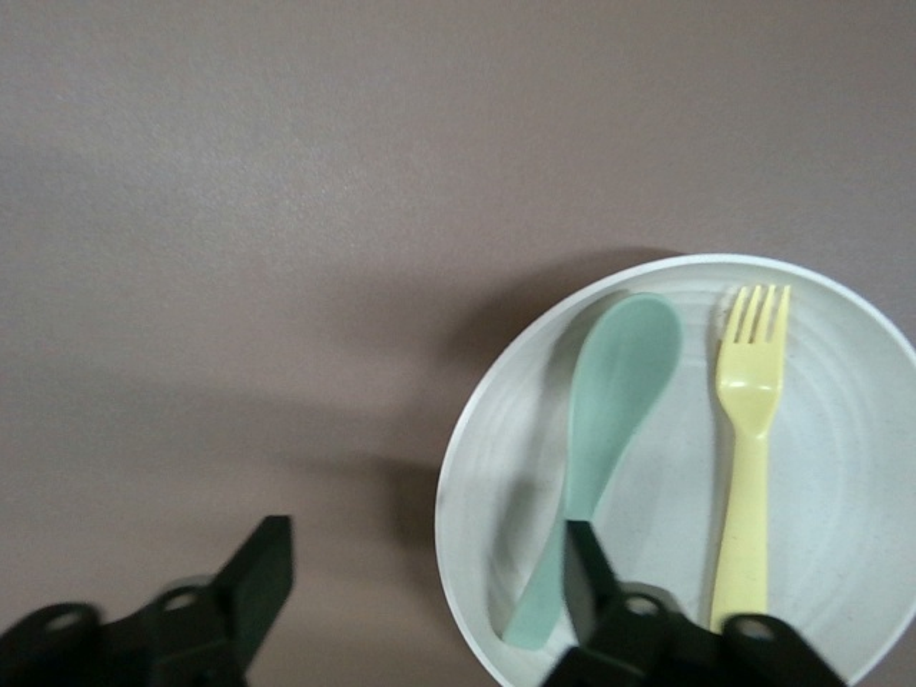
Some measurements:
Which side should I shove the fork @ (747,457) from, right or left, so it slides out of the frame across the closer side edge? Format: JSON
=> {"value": "left"}
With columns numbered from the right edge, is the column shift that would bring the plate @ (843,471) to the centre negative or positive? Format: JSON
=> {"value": "positive"}
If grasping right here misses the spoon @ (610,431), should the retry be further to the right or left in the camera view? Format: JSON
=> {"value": "right"}
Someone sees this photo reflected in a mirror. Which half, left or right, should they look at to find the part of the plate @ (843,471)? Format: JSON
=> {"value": "left"}
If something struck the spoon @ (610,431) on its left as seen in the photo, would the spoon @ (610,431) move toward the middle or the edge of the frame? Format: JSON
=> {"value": "the edge"}
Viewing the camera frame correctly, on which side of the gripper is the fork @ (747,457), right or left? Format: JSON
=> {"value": "right"}
